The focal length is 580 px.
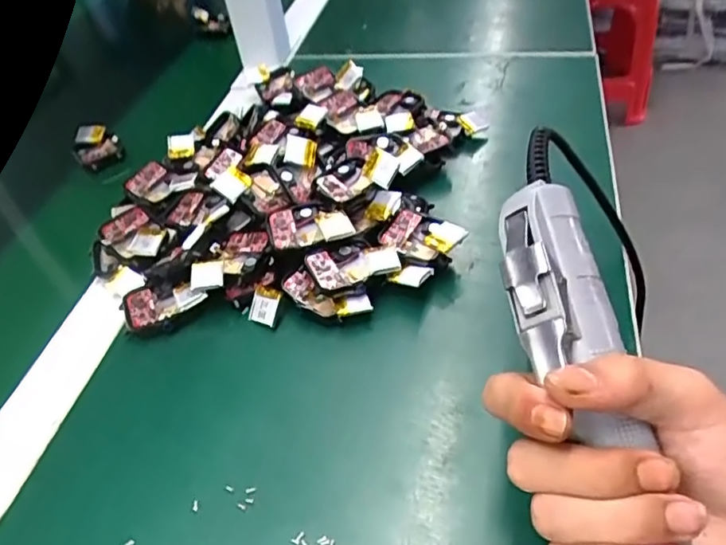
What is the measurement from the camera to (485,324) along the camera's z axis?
32.9 cm

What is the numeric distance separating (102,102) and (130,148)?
6.8 cm

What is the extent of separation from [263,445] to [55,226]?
0.75 metres

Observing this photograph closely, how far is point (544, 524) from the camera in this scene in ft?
0.65

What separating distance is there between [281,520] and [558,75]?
1.739ft

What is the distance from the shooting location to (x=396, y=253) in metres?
0.34

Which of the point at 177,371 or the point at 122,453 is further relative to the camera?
the point at 177,371

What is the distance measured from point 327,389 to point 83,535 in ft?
0.42

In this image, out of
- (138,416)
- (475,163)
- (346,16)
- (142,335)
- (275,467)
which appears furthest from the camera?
(346,16)

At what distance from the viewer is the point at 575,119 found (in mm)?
666

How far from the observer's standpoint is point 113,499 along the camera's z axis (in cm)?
27.2

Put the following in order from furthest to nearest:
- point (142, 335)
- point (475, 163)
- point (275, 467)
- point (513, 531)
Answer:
point (475, 163) → point (142, 335) → point (275, 467) → point (513, 531)

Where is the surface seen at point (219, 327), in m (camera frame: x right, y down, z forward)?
(-0.086, 0.033, 0.344)

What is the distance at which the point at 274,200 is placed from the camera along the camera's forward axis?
387 mm

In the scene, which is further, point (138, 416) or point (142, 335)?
point (142, 335)

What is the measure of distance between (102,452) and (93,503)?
27 mm

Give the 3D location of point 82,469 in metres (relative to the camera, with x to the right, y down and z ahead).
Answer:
(-0.138, 0.097, 0.283)

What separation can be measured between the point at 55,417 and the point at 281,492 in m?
0.14

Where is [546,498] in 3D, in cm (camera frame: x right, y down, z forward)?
(6.3, 7.8, 19.9)

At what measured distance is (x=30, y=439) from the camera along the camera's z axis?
0.996 feet

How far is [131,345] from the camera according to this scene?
33.6 centimetres

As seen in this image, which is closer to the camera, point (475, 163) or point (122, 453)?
point (122, 453)

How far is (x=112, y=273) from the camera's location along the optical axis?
14.80 inches
